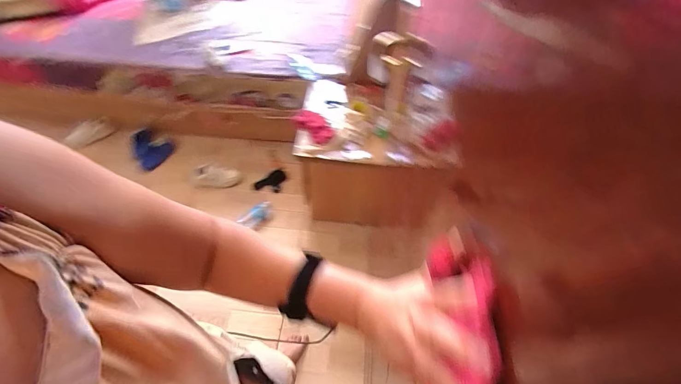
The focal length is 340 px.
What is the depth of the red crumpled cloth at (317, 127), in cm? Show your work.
Edge pixels: (299, 111), (330, 140)
Physical size ≈ 16.5 cm
Apparent size = √((330 - 299)² + (140 - 111)²) = 42 px
Distance = focal length × physical size / apparent size = 340 × 16.5 / 42 = 133.6 cm
